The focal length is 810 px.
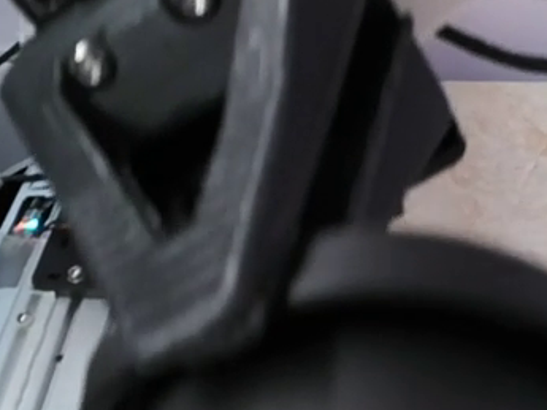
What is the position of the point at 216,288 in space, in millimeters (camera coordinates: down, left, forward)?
(9, 6, 87)

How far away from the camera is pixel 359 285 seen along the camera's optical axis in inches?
3.38

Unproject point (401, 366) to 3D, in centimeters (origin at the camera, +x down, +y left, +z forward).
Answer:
(1.7, -1.3, 8.4)

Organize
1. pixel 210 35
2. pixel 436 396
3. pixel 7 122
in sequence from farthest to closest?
1. pixel 7 122
2. pixel 210 35
3. pixel 436 396

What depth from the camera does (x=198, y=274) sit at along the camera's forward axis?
0.090m

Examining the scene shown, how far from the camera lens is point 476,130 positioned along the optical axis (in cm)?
66.8

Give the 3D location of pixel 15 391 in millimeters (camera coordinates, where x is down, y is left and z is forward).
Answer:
(120, 167, 508)

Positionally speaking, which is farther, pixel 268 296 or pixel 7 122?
pixel 7 122

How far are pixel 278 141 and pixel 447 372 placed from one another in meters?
0.034

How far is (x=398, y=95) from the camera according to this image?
0.418 feet

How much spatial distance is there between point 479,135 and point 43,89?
0.573 metres

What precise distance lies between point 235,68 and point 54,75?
0.128 feet

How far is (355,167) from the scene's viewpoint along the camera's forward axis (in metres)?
0.114

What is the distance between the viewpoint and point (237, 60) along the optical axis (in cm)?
10.9

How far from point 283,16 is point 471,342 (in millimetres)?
50

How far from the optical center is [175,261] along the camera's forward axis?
0.093m

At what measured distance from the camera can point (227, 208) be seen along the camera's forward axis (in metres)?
0.094

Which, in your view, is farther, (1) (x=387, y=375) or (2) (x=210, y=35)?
(2) (x=210, y=35)

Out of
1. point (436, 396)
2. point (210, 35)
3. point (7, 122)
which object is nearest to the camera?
point (436, 396)

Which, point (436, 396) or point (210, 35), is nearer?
point (436, 396)

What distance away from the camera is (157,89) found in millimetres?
133
